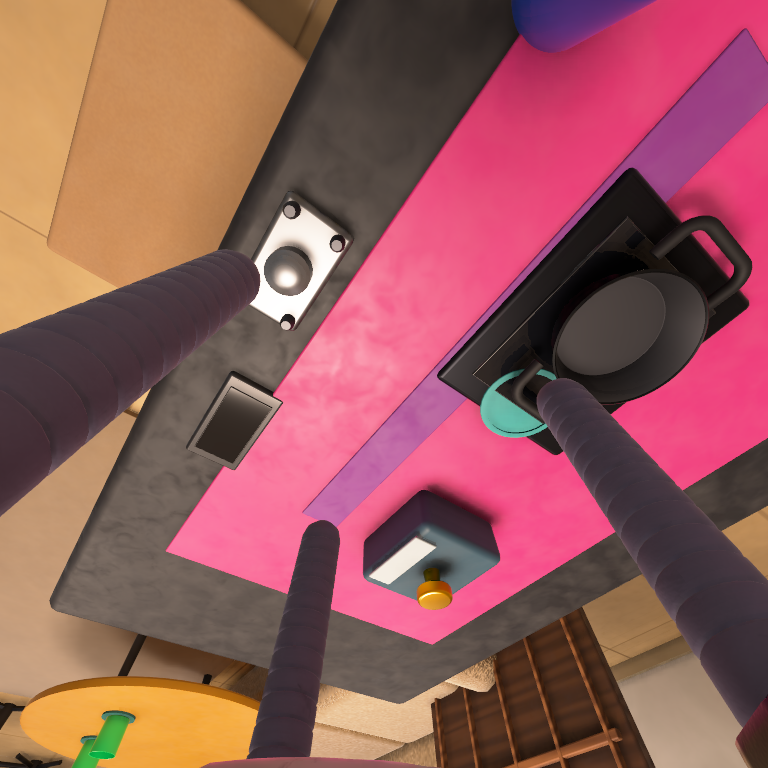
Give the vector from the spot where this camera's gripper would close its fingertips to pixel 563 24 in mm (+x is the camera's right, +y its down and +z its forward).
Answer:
(98, -200, 54)

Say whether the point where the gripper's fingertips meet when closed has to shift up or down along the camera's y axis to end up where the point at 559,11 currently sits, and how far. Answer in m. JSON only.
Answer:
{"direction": "up", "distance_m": 0.199}

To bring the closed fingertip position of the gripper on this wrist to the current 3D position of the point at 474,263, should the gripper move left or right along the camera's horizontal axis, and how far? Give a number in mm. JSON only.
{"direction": "right", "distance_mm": 78}

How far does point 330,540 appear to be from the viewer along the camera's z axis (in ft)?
0.509

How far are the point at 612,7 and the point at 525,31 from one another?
0.252 feet

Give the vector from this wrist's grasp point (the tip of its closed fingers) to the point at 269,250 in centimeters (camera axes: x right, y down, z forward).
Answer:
(-8.7, -11.6, 15.2)

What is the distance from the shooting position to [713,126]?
0.834 ft

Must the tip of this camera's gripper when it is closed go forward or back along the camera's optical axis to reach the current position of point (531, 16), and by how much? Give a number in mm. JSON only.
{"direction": "forward", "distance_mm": 69}

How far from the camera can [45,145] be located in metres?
0.896

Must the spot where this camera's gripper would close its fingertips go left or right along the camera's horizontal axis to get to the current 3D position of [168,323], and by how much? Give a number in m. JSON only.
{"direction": "left", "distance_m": 0.034}

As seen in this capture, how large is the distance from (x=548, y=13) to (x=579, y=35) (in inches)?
0.84

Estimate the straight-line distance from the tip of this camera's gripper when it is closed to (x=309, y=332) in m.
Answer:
0.218

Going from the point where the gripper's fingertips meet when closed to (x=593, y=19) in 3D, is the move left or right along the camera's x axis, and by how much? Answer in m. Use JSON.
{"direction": "right", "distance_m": 0.105}

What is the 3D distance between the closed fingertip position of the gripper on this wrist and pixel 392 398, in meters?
0.232

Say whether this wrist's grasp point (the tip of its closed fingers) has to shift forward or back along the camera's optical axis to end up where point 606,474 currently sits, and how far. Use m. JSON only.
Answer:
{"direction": "back", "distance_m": 0.051}

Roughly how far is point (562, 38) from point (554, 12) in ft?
0.074

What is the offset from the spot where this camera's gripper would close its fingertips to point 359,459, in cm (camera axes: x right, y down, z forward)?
(-2.4, 7.3, 27.0)

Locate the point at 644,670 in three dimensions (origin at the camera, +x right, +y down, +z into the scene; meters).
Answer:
(1.639, 1.803, 2.326)

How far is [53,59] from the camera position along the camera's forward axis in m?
0.814

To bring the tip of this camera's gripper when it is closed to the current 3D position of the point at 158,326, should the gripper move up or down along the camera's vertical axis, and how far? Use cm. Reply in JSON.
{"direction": "up", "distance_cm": 2.1}
